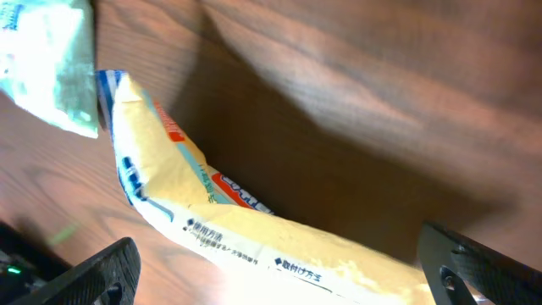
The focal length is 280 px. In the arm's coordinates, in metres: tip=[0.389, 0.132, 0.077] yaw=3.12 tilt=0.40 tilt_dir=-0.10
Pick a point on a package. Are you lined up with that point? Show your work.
Package: at (192, 203)
Where the gripper would land: (324, 156)
Error right in the image ≈ -0.050 m
Error up in the image ≈ -0.007 m
Image right, in the arm's axes = (cos(yaw), sin(yaw)) = (cos(3.12), sin(3.12)) = (-1.000, 0.022)
Image up, in the arm's axes = (-sin(yaw), cos(yaw)) = (-0.022, -1.000)
Move = error right × image right + error up × image up = -0.050 × (-1.000, 0.022) + (-0.007) × (-0.022, -1.000) = (0.050, 0.006) m
New position = tip + move = (0.389, 0.132) + (0.050, 0.006) = (0.439, 0.138) m
Length of the move = √(0.050² + 0.006²) = 0.050 m
Lined up (within 0.02 m)? 0.050 ≥ 0.02, so no
